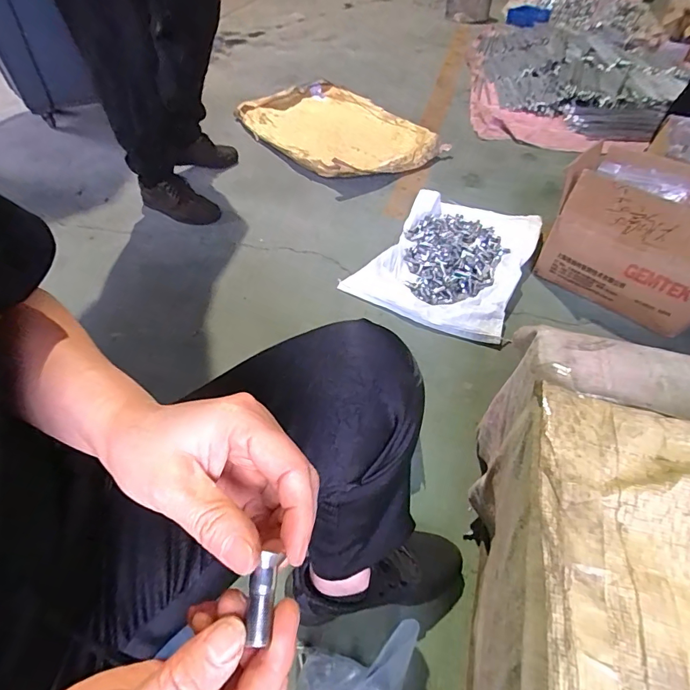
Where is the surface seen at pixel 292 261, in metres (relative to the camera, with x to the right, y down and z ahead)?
(-0.139, -0.219, 1.120)

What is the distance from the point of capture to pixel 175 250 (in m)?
1.15

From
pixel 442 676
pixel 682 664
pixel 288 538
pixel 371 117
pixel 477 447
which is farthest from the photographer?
pixel 371 117

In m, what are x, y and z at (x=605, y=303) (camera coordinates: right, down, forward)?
(0.625, -0.100, 1.020)

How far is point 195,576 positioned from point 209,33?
136.1cm

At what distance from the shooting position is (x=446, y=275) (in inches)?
41.43

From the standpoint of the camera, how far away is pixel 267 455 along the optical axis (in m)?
0.20

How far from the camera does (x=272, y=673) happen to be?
167 millimetres

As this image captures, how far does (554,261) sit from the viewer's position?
103.9cm

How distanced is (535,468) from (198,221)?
1.14m

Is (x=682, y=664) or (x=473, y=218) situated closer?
(x=682, y=664)

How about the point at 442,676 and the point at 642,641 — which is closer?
the point at 642,641

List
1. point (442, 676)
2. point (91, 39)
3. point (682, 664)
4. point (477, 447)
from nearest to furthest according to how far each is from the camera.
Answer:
1. point (682, 664)
2. point (442, 676)
3. point (477, 447)
4. point (91, 39)

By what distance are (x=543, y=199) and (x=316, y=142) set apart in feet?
2.77

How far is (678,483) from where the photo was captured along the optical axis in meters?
0.36

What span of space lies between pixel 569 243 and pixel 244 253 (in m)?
0.81

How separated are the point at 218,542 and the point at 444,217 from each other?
1239mm

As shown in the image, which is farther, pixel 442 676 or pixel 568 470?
pixel 442 676

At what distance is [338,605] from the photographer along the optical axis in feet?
1.74

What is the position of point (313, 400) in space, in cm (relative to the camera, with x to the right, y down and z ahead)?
(-2.4, 4.2, 32.6)

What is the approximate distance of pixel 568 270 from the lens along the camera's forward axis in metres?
1.02

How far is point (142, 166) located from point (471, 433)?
107.2 centimetres

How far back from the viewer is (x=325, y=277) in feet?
3.53
